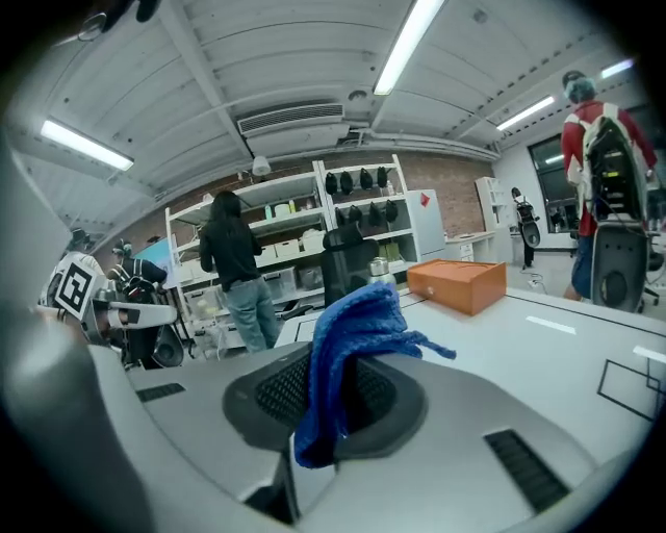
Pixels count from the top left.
(1) How much distance separates the camera from point (204, 316)?
[a] 153.1 centimetres [b] 252.4 centimetres
Solution: [a] 153.1 centimetres
(2) Is it point (363, 328) or point (417, 183) that's farther from the camera?
[a] point (363, 328) [b] point (417, 183)
Solution: [b] point (417, 183)
(3) How much farther off is point (458, 249) than point (357, 227)?
[a] 25.1 centimetres [b] 96.4 centimetres [c] 49.2 centimetres
Solution: [b] 96.4 centimetres
(4) Distance of point (415, 289) from the lens?
[a] 20.9 centimetres [b] 9.8 centimetres [c] 44.7 centimetres
Solution: [c] 44.7 centimetres
(5) Straight-line distance, point (417, 183) to point (458, 249)?
[a] 202.4 centimetres [b] 448.9 centimetres [c] 301.5 centimetres [d] 136.0 centimetres
Solution: [d] 136.0 centimetres
(6) In three-dimensional space, how far apart are point (357, 227) and point (204, 316)?
[a] 197.2 centimetres [b] 417.0 centimetres [c] 286.7 centimetres
Solution: [a] 197.2 centimetres
(7) Give me the depth of point (410, 288).
[a] 47.7 centimetres [b] 74.2 centimetres
Solution: [a] 47.7 centimetres
